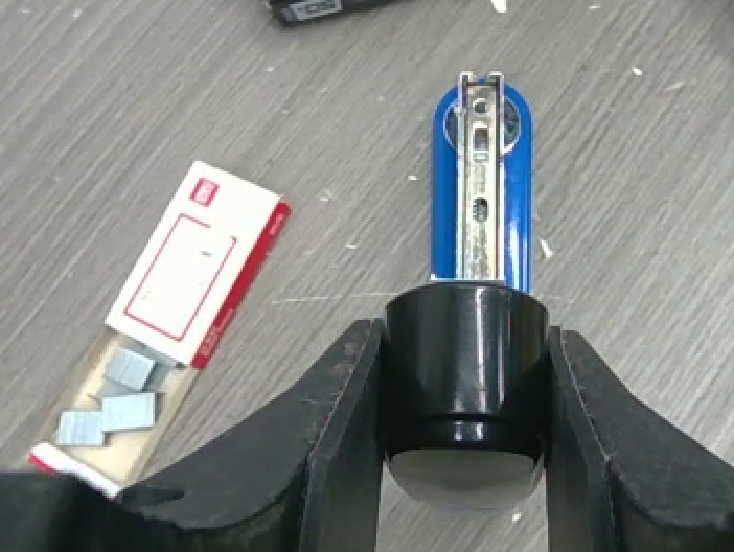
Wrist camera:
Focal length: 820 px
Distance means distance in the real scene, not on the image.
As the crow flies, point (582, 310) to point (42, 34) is 0.26 m.
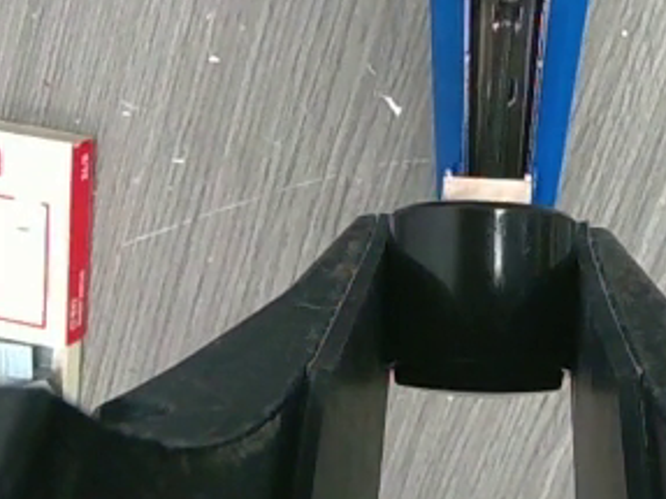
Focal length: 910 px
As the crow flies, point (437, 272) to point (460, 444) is 0.18 m.
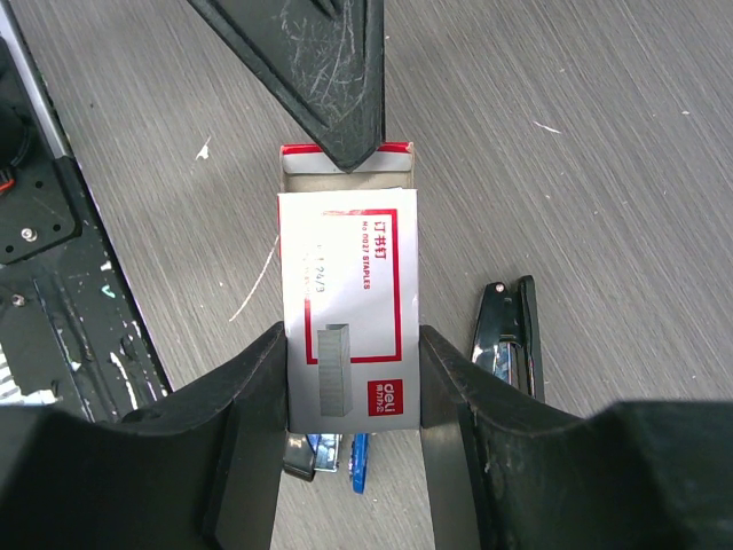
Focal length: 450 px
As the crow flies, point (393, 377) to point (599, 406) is 0.30 m.
